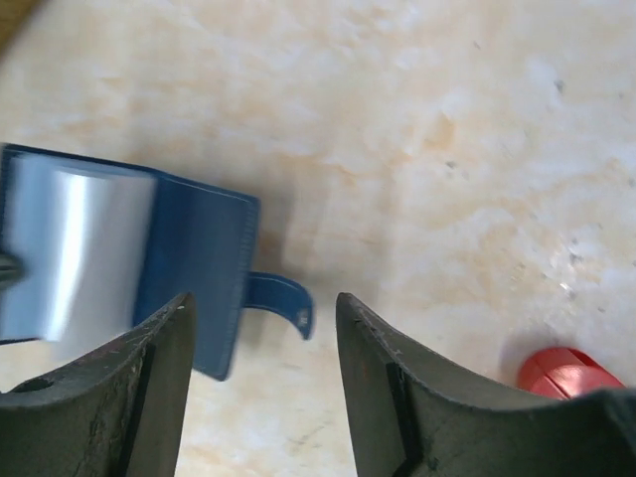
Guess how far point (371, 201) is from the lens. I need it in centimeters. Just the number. 24.2
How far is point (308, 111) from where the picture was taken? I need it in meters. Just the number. 0.250
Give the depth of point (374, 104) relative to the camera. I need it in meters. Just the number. 0.241
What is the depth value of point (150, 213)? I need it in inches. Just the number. 9.0
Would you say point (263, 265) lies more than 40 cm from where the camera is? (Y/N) N.
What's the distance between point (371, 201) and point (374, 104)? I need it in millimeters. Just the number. 53
